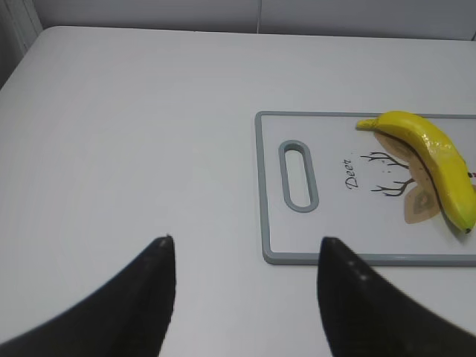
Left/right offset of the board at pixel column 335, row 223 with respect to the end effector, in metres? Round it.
That's 0.10 metres to the right.
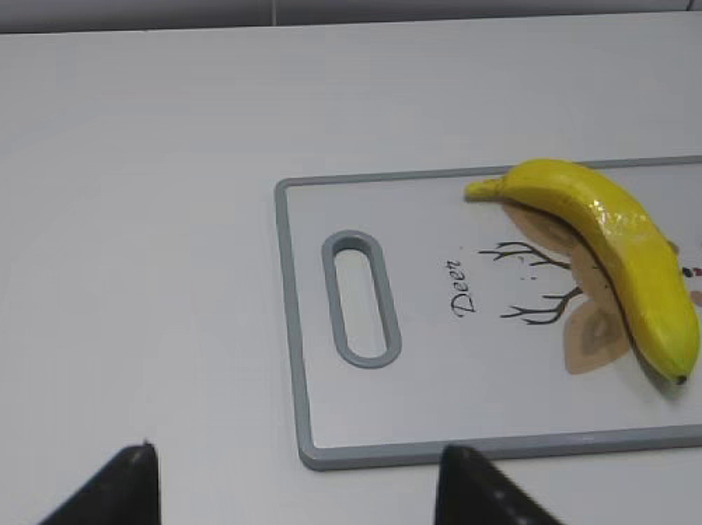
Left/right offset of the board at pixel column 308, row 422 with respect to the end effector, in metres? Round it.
That's 0.01 metres to the right.
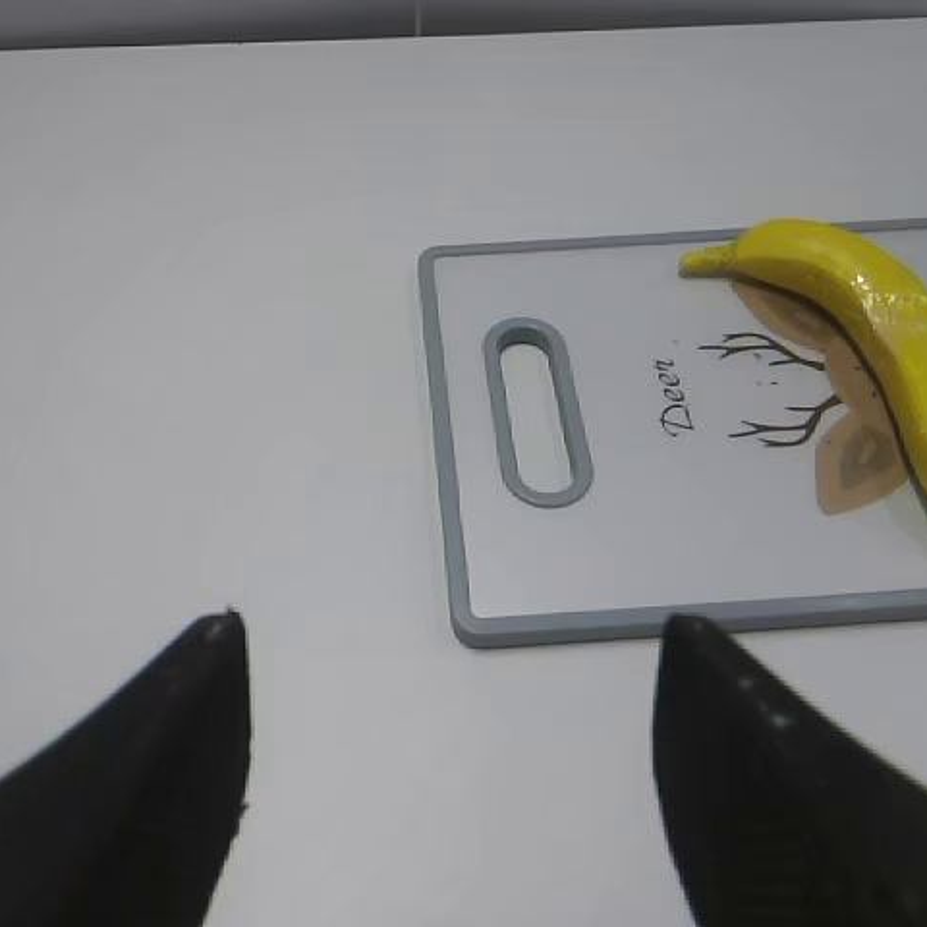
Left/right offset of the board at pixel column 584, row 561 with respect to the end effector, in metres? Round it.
That's 0.06 metres to the right.
